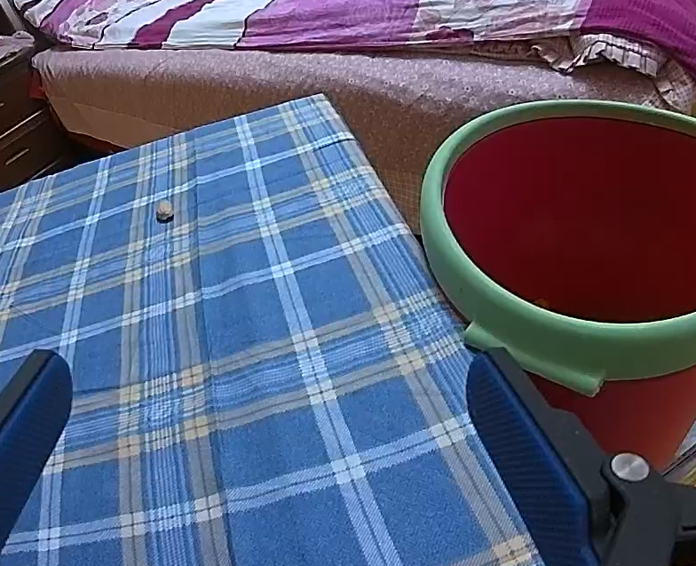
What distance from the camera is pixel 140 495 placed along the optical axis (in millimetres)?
242

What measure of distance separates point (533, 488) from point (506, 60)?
2.513 feet

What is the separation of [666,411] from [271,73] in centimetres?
89.7

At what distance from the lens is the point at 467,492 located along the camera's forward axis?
0.222 metres

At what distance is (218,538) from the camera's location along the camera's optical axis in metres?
0.222

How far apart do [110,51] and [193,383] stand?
4.601 feet

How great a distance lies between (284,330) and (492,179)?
0.647ft

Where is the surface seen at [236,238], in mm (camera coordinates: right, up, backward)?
(-80, 32, -388)

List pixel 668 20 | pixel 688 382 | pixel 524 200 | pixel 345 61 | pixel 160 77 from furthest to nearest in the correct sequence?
1. pixel 160 77
2. pixel 345 61
3. pixel 668 20
4. pixel 524 200
5. pixel 688 382

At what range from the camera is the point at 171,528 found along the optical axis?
0.747ft

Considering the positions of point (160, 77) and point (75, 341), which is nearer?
point (75, 341)

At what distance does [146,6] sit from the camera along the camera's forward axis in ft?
4.963

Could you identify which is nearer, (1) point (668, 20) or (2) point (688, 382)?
(2) point (688, 382)

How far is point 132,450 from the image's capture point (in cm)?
26.3

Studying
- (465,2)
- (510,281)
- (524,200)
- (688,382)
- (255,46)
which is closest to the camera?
(688,382)

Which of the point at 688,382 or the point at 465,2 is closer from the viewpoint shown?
the point at 688,382

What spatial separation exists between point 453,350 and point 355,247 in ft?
0.361

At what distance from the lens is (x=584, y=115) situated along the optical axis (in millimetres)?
387

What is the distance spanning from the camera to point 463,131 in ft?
1.210

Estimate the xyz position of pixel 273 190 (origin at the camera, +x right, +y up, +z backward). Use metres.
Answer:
(-0.059, 0.073, -0.428)

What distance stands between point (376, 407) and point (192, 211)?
0.811 feet

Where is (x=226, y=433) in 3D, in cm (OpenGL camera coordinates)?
(-5.9, -7.7, -26.6)

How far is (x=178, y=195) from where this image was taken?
450 mm
